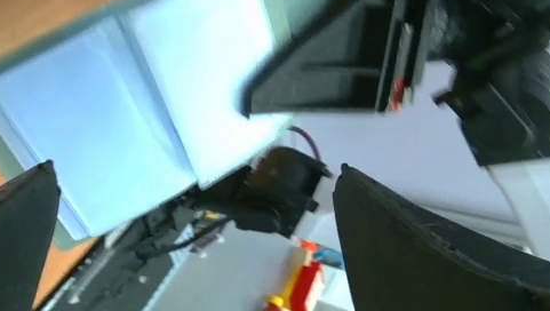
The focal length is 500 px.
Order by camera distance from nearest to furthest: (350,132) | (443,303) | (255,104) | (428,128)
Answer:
1. (443,303)
2. (255,104)
3. (428,128)
4. (350,132)

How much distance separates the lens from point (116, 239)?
0.48 m

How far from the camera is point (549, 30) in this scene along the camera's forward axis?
323 millimetres

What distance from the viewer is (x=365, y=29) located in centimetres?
27.3

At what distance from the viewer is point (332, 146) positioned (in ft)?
2.91

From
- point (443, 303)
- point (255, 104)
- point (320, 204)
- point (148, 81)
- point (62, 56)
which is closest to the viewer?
point (443, 303)

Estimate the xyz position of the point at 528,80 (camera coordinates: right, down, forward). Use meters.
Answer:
(0.169, -0.051, 0.357)

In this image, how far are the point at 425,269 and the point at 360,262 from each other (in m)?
0.04

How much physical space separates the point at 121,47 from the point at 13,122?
0.06 metres

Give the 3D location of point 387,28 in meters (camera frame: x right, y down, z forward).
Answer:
(0.059, -0.068, 0.268)

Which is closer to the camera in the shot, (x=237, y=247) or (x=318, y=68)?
(x=318, y=68)

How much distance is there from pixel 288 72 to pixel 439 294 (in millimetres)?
172

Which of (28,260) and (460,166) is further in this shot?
(460,166)

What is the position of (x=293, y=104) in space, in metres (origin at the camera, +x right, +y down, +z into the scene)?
(0.009, -0.027, 0.259)

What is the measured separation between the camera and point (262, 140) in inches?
10.34

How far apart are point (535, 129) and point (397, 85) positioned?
13.9 centimetres

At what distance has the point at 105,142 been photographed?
22.3 centimetres

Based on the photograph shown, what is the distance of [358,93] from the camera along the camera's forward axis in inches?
11.11

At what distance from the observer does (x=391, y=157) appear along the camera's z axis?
0.85m

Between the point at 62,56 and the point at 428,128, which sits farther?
the point at 428,128

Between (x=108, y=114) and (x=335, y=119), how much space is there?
654mm

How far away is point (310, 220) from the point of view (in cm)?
52.5

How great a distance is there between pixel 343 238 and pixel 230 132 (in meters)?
0.12
